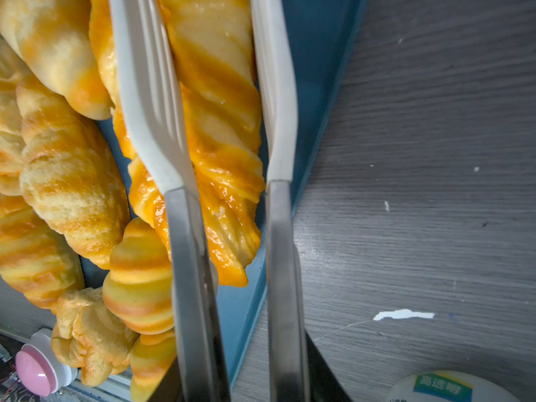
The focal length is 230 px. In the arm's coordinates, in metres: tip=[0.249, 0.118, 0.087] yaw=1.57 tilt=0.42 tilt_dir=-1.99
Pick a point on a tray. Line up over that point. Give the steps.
Tray: pixel (322, 24)
Where the gripper would land: (286, 247)
Offset right in the picture ≈ 0.015 m
Offset up in the picture ≈ 0.123 m
Picture right, in the arm's axes = (cos(yaw), sin(yaw)) = (cos(1.57), sin(1.57)) = (0.001, 1.000)
Picture up, in the arm's axes = (-sin(yaw), cos(yaw)) = (-1.000, 0.001)
Move = offset right × picture right + offset up × picture up = 0.015 × (0.001, 1.000) + 0.123 × (-1.000, 0.001) = (-0.123, 0.015) m
Target = tip + move = (0.249, 0.118) + (-0.123, 0.015) = (0.126, 0.133) m
Length of the move = √((-0.123)² + 0.015²) = 0.124 m
Lined up before moving (within 0.02 m)? 0.124 ≥ 0.02, so no
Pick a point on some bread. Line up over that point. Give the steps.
Bread: pixel (30, 254)
Where the gripper would land: (286, 247)
Offset right in the picture ≈ -0.218 m
Offset up in the picture ≈ -0.024 m
Picture right, in the arm's axes = (cos(yaw), sin(yaw)) = (cos(1.57), sin(1.57)) = (0.001, 1.000)
Picture up, in the arm's axes = (-sin(yaw), cos(yaw)) = (-1.000, 0.001)
Move = offset right × picture right + offset up × picture up = -0.218 × (0.001, 1.000) + (-0.024) × (-1.000, 0.001) = (0.024, -0.218) m
Target = tip + move = (0.249, 0.118) + (0.024, -0.218) = (0.273, -0.100) m
Length of the move = √(0.024² + (-0.218)²) = 0.219 m
Lined up before moving (within 0.02 m)? 0.219 ≥ 0.02, so no
